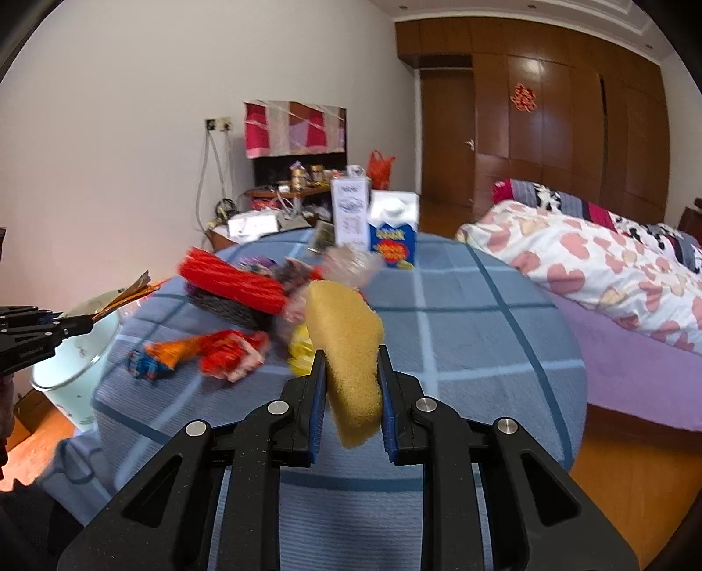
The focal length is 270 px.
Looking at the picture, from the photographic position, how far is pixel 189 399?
7.77 inches

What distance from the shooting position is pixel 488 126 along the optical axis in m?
2.467

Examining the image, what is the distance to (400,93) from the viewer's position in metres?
2.856

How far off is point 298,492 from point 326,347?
0.103 meters

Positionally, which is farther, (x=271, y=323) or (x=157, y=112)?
(x=157, y=112)

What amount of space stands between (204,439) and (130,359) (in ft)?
0.743

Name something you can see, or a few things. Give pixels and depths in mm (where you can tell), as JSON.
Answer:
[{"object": "yellow sponge", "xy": [347, 347], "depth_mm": 111}, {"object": "bin", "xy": [75, 365]}]

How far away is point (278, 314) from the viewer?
0.866ft

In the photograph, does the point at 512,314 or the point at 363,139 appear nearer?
the point at 512,314

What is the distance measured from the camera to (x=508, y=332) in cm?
25.2

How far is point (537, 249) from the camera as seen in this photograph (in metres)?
0.616

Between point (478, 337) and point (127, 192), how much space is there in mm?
1577

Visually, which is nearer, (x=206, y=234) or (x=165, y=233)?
(x=165, y=233)

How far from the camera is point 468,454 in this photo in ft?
0.176

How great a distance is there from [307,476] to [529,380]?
0.645 ft

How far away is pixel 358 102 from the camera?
2284 millimetres

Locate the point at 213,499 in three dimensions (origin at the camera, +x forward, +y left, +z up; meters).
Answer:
(0.049, 0.036, -0.056)

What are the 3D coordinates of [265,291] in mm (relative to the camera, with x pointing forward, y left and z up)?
(256, 79, -3)
